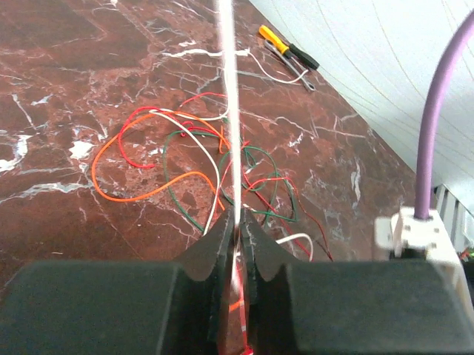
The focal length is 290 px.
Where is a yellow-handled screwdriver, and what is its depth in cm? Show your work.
Location: (290, 51)
Endpoints: (259, 30), (317, 69)
Size in the image = √((317 − 259)² + (69 − 30)²) = 70 px
Physical size ≈ 13.8 cm
Depth = focal length × physical size ÷ size in the image = 290 × 13.8 ÷ 70 = 57.2 cm
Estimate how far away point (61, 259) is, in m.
0.185
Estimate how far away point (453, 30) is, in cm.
50.5
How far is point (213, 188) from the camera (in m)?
0.284
